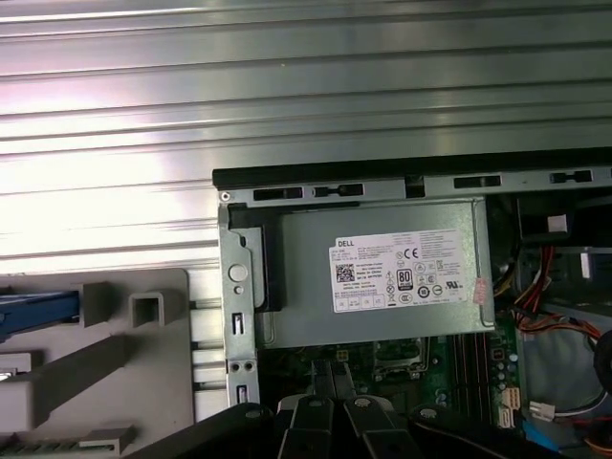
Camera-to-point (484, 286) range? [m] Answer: Its depth is about 0.219 metres.
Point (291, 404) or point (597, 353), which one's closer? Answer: It looks like point (291, 404) is nearer.
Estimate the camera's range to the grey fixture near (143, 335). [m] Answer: 0.365 metres.
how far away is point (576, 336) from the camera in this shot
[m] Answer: That's 0.372 metres.
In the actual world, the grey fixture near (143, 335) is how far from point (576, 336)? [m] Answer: ~0.426 metres
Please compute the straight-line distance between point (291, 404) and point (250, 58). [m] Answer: Around 0.359 metres.
